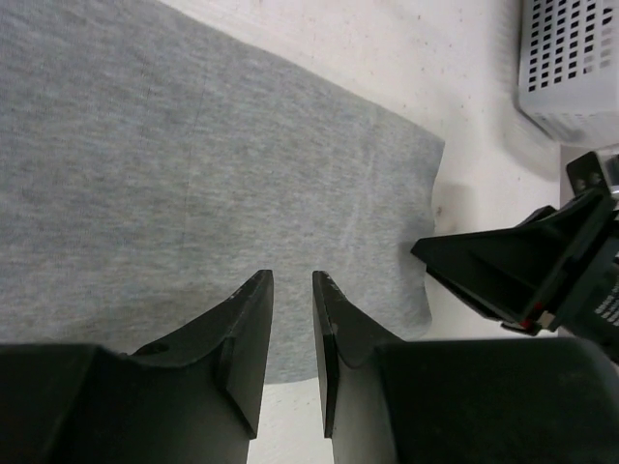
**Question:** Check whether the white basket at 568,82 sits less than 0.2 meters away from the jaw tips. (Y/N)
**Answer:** N

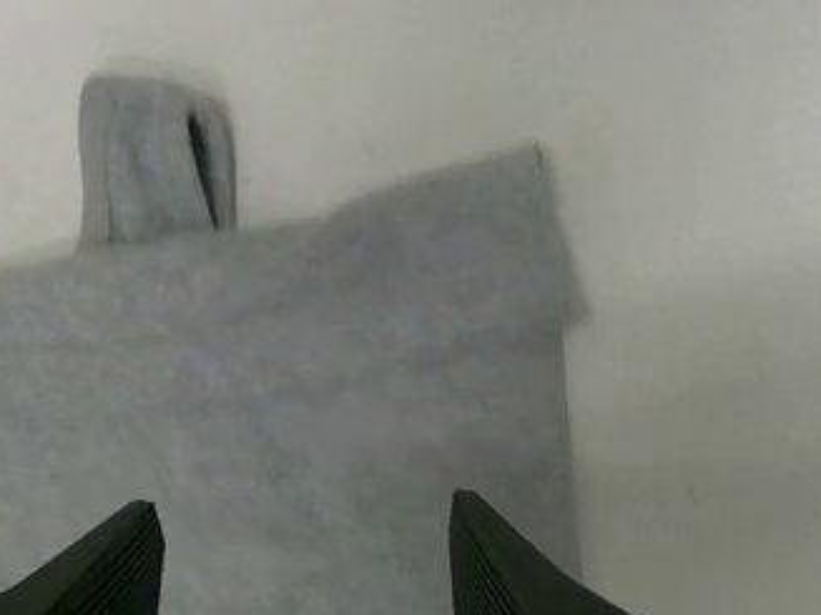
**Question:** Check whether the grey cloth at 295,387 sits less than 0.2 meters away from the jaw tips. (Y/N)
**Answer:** Y

